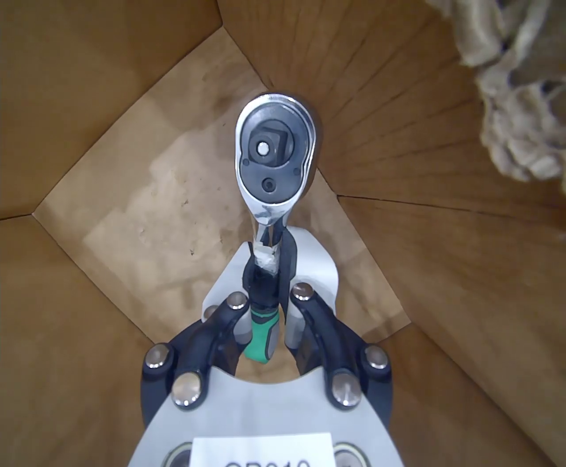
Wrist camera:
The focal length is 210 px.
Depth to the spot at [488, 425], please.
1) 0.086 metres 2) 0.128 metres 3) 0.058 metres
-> 2
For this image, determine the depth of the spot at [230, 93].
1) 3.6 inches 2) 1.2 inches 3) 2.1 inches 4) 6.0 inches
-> 4
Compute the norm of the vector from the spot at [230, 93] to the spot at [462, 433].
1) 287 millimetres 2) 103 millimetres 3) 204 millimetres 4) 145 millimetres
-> 1
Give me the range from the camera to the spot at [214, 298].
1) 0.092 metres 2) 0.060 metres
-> 1
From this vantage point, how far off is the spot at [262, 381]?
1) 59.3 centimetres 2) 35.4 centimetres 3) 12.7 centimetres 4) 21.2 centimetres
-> 4
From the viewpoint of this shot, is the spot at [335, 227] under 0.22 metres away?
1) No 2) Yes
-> 2
